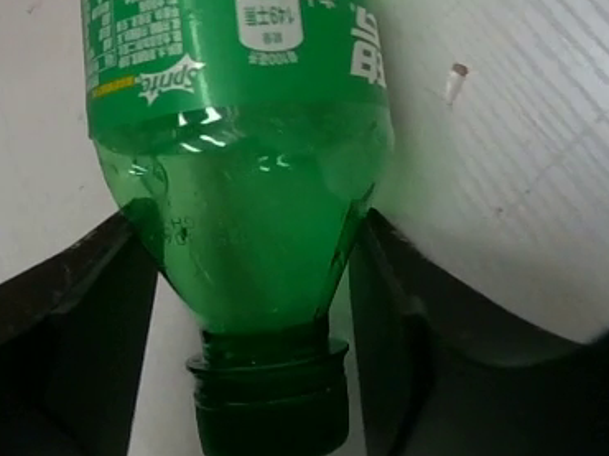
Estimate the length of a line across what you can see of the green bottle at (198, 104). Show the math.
Actual size ≈ 5.9 cm
Edges: (88, 114), (385, 88)
Size in pixels = √((385 - 88)² + (114 - 88)²) = 298 px
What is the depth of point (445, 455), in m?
0.063
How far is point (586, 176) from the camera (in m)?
0.132
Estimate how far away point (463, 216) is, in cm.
14.2
